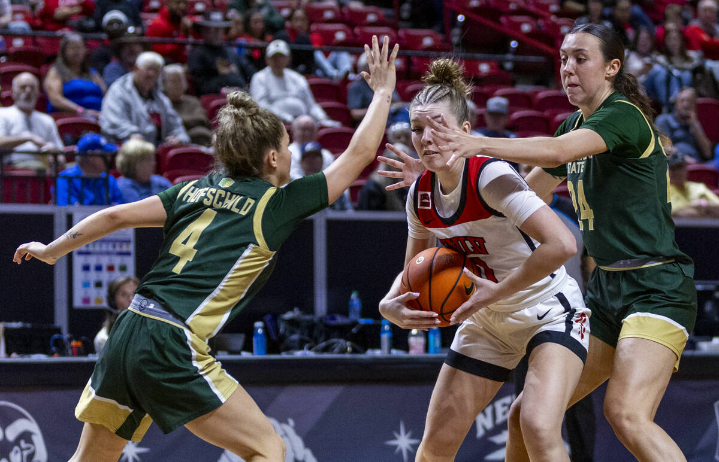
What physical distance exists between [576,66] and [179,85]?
10.9 m

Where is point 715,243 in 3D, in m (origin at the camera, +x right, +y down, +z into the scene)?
(3.04, 0.11, 13.94)

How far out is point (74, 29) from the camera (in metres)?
20.4

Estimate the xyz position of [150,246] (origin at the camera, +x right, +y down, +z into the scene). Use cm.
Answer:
(-158, 12, 1238)

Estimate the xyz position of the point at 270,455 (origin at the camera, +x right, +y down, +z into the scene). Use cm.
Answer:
(-31, 78, 564)

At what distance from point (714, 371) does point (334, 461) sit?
2531 mm

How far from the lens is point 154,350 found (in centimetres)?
560

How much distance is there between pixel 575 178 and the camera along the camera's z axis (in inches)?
276

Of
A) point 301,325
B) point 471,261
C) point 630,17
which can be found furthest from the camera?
point 630,17

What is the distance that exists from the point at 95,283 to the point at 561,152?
22.6 ft

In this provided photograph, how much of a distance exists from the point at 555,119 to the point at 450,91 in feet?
45.6

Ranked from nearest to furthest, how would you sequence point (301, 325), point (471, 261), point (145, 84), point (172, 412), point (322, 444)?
point (172, 412) < point (471, 261) < point (322, 444) < point (301, 325) < point (145, 84)

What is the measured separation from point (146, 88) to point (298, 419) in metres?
6.98

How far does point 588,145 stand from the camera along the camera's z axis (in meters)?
6.07

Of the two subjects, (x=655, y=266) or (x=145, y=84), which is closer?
(x=655, y=266)

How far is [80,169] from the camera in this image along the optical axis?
13055 mm

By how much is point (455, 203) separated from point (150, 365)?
1.43 meters

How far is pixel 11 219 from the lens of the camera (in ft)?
39.3

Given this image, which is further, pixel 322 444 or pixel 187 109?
pixel 187 109

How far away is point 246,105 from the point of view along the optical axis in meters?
6.04

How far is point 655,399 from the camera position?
6.36 m

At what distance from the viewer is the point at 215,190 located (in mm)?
5937

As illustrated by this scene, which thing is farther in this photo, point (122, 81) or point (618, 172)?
point (122, 81)
